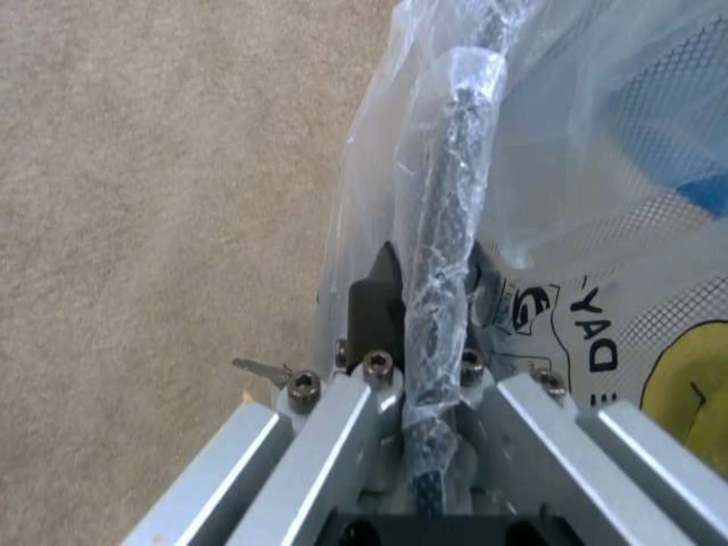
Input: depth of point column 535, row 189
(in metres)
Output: 0.239 metres
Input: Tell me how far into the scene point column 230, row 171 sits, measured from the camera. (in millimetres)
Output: 439 millimetres
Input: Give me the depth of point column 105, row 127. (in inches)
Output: 16.3 inches
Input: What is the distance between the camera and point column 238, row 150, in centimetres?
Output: 44.6 centimetres
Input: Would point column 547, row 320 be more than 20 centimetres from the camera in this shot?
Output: yes
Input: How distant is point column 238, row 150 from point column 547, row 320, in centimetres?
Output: 36.1 centimetres
